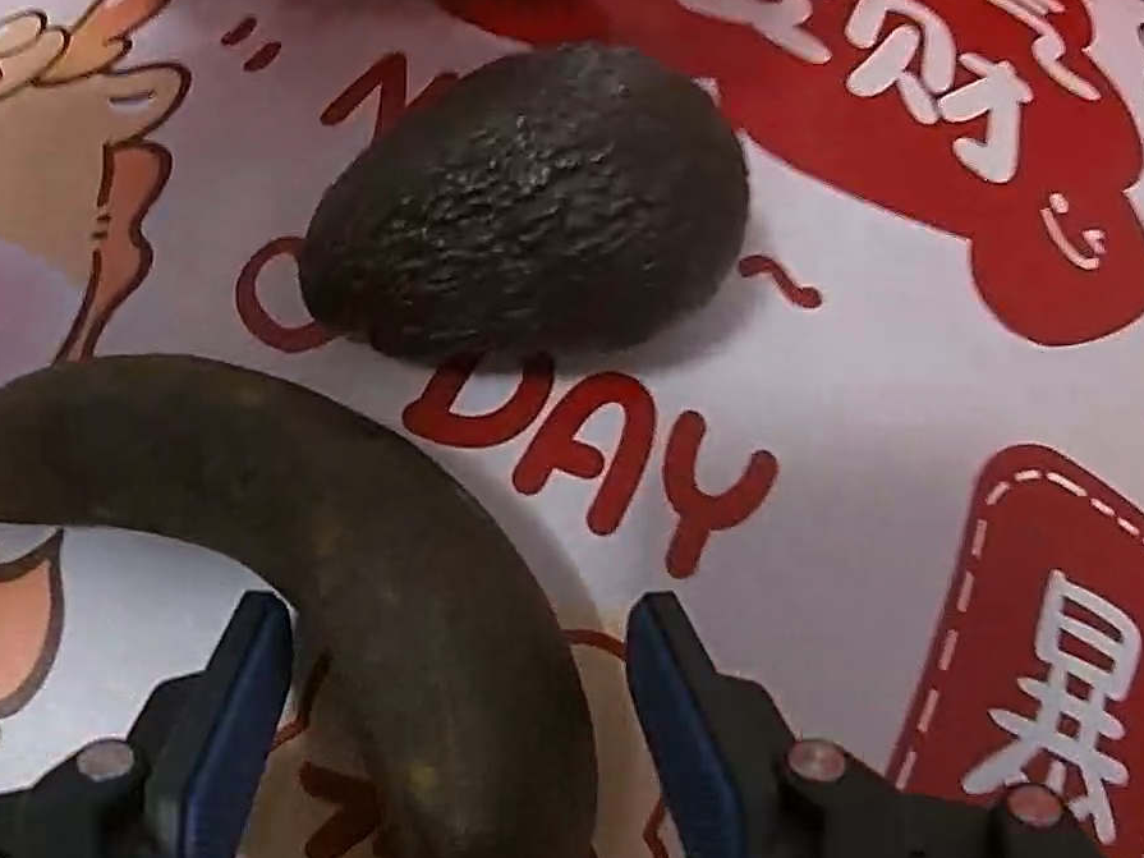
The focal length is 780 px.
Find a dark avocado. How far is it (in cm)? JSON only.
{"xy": [565, 202], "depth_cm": 11.5}
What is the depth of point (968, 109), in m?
0.197
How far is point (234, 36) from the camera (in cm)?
19.3
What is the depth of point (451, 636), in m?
0.103
